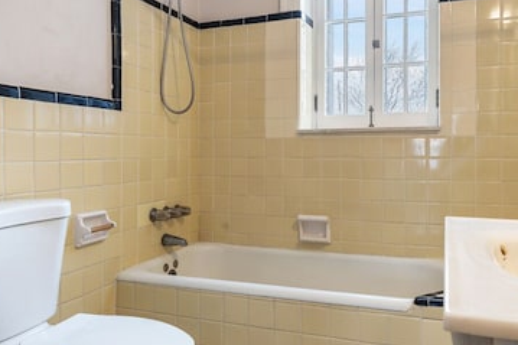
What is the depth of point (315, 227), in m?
2.47
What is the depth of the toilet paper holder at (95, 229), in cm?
185.7
